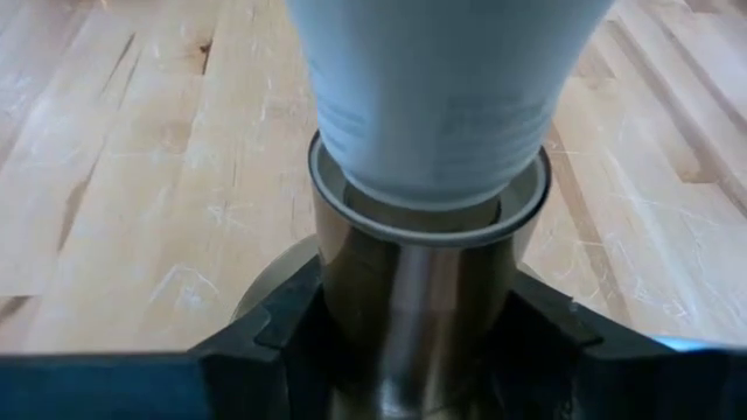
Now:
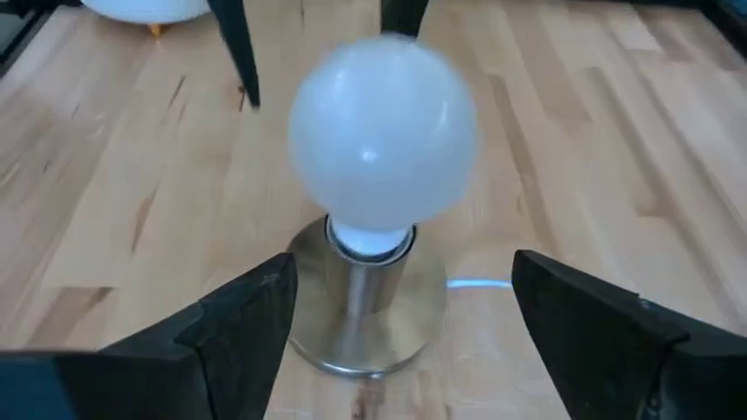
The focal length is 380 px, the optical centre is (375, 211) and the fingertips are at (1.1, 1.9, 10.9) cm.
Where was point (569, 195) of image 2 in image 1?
[600, 161]
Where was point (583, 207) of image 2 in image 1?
[618, 174]
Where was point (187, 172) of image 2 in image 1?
[134, 149]
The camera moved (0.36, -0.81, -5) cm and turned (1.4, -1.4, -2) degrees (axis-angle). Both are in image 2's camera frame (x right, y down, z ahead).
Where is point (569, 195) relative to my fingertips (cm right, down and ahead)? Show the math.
Same point in image 1: (600, 161)
Lens distortion: small
Corrected for the turn = (600, 161) rotated by (-1.4, 1.4, 2) degrees = (614, 178)
Shift in x = 614 - 569 = 45 px
Pixels from centre = 614 - 375 = 239 px
Depth = (focal length * move right - pixels from centre * move ahead) / shift = (380 * 0.36 - 239 * (-5)) / 45 = (136.8 - (-1195)) / 45 = 1331.8 / 45 = 29.6 cm
Right of the camera = (x - centre x) * depth / focal length = (569 - 375) * 29.6 / 380 = 15.1 cm
Down from the camera = (y - centre y) * depth / focal length = (195 - 211) * 29.6 / 380 = -1.2 cm
From the fingertips = (right, down, depth) - fingertips = (15.1, -1.2, 29.6) - (1.1, 1.9, 10.9) = (14.0, -3.1, 18.7) cm
Would closing now pinch that exact spot? no
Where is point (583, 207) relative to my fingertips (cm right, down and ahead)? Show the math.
Same point in image 1: (618, 174)
Lens distortion: small
Corrected for the turn = (618, 174) rotated by (-1.4, 1.4, 2) degrees = (632, 192)
Shift in x = 632 - 583 = 49 px
Pixels from centre = 632 - 375 = 257 px
Depth = (focal length * move right - pixels from centre * move ahead) / shift = (380 * 0.36 - 257 * (-5)) / 49 = (136.8 - (-1285)) / 49 = 1421.8 / 49 = 29.0 cm
Right of the camera: about 16.0 cm
Down from the camera: about -0.4 cm
From the fingertips = (right, down, depth) - fingertips = (16.0, -0.4, 29.0) - (1.1, 1.9, 10.9) = (14.9, -2.3, 18.1) cm
Would closing now pinch that exact spot? no
